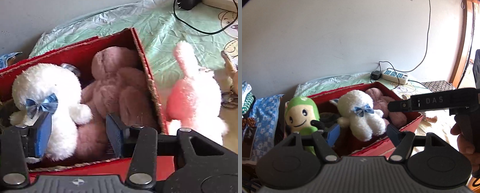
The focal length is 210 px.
* **point (132,23)/point (112,85) closer to camera:** point (112,85)
* **point (178,22) camera range:** 48.9 centimetres
* **measured depth of the mauve plush at (116,84):** 24.7 centimetres
